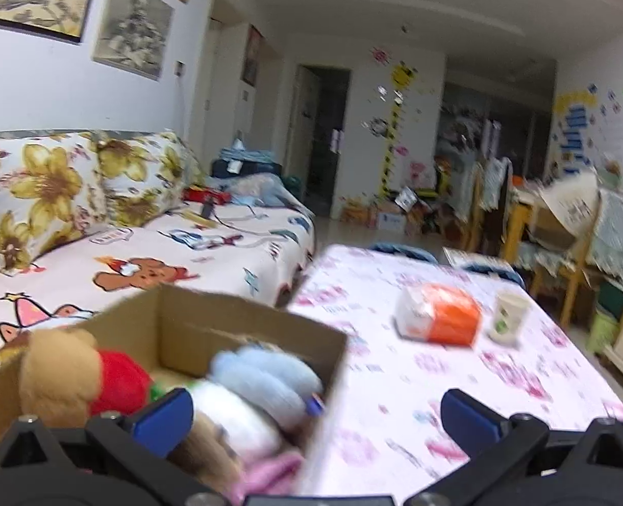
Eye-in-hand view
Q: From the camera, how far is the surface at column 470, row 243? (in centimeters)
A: 242.0 centimeters.
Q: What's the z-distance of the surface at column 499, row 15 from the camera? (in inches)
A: 86.7 inches.
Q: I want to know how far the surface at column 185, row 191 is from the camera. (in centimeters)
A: 167.6 centimeters.
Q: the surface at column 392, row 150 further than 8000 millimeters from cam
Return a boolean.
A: False
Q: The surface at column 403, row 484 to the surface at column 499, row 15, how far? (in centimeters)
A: 309.7 centimeters.
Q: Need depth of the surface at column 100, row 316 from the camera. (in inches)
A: 10.0 inches.
